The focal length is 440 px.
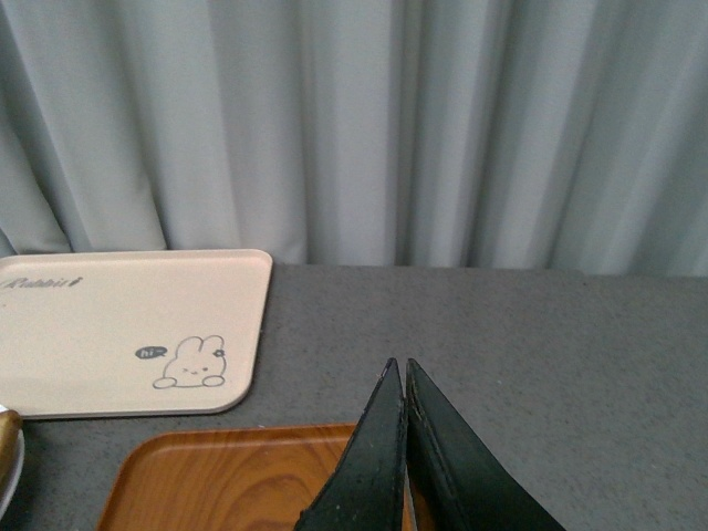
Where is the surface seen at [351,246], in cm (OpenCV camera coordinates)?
(-0.5, -3.4, 60.6)

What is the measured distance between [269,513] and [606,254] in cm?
53.8

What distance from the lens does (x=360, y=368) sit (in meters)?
0.448

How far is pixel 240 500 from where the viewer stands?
0.330 m

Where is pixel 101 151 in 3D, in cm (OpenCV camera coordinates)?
(-29.3, -13.8, 50.5)

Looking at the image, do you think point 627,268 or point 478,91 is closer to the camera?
point 478,91

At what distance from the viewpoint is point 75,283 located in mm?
565

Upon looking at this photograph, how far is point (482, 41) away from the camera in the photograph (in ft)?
1.512

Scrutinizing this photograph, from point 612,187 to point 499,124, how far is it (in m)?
0.173

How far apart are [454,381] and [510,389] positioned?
5.4cm

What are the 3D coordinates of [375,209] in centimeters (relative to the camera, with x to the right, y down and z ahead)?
(2.7, -7.9, 56.8)

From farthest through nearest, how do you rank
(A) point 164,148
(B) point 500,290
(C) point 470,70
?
(B) point 500,290
(A) point 164,148
(C) point 470,70

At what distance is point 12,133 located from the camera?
1.660 feet

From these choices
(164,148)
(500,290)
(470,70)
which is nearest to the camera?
(470,70)

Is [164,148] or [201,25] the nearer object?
[201,25]

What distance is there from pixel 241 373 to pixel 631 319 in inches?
17.70

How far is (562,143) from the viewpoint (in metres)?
0.523

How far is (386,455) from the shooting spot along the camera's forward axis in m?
0.069

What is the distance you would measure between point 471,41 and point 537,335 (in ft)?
1.074

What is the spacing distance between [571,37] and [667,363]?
35.8 cm

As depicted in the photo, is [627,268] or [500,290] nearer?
[500,290]

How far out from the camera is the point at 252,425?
15.37 inches

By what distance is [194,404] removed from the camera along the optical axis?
405 millimetres
